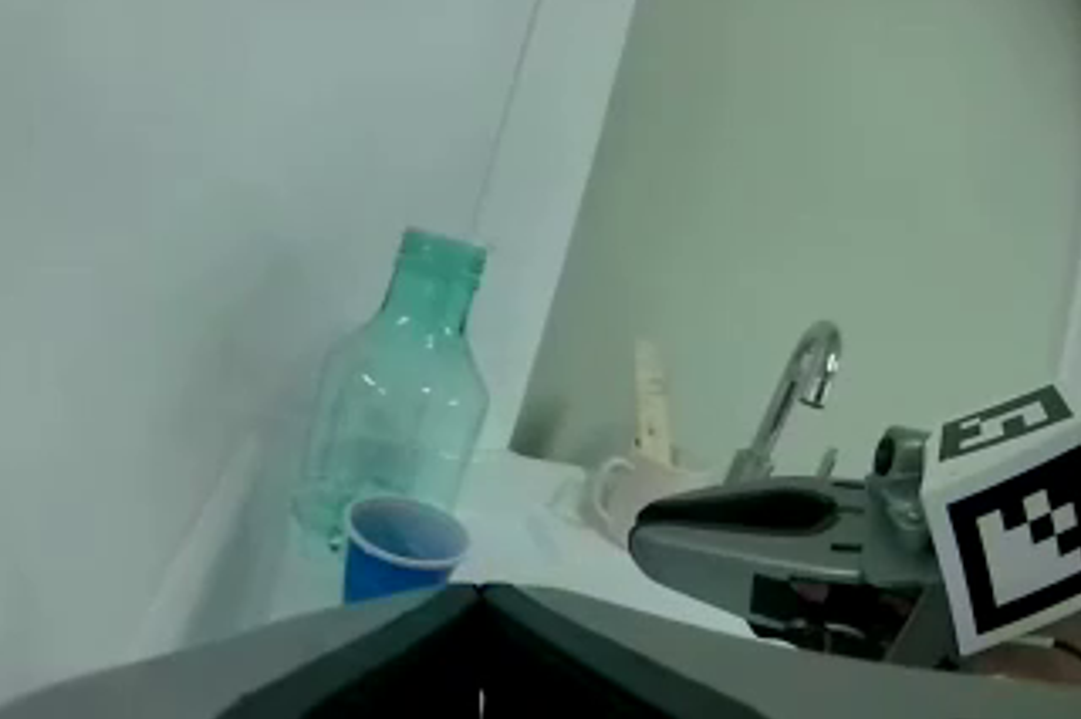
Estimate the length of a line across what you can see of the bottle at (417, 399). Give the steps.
Real size ≈ 12.2 cm
Opposite edges: (321, 375), (485, 416)
Apparent size = sqrt((485 - 321)^2 + (416 - 375)^2) = 169 px
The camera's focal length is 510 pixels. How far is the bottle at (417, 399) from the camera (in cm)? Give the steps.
Distance from the camera = focal length * real size / apparent size = 510 * 12.2 / 169 = 36.8 cm
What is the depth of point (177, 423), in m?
0.463
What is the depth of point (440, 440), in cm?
35.6
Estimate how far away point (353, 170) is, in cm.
44.9
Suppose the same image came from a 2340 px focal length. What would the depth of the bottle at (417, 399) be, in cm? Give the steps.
Distance from the camera = focal length * real size / apparent size = 2340 * 12.2 / 169 = 168.9 cm
